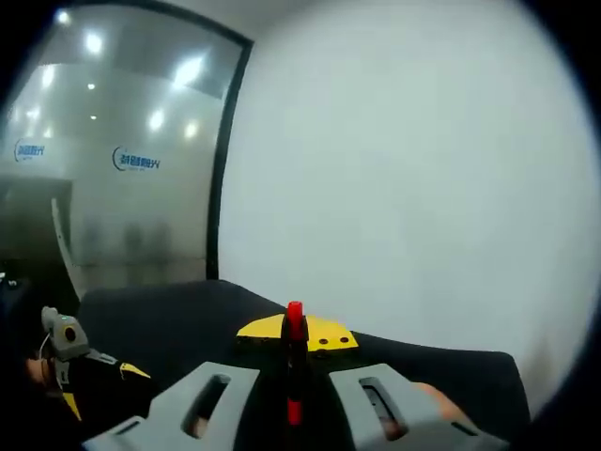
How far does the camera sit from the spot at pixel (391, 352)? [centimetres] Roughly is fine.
37
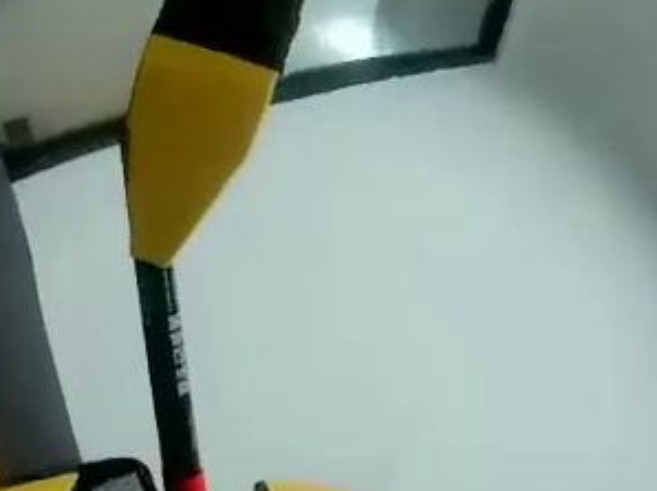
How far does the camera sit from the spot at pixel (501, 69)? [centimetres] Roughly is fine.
149
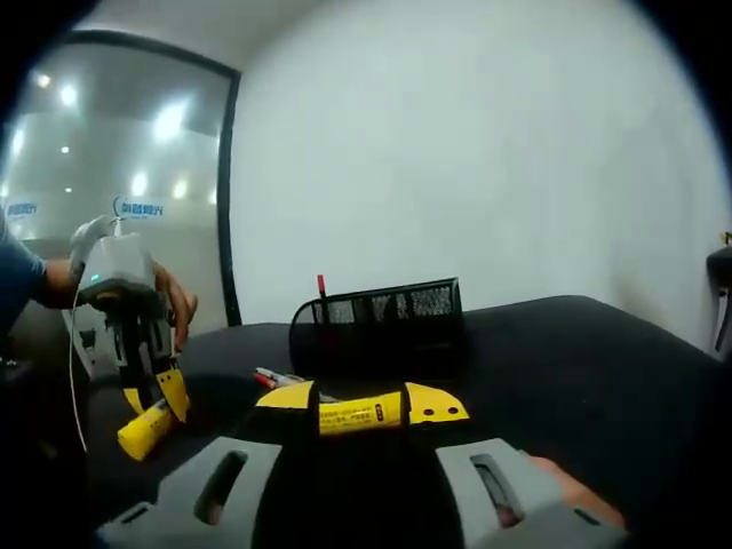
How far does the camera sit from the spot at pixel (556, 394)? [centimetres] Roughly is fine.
13
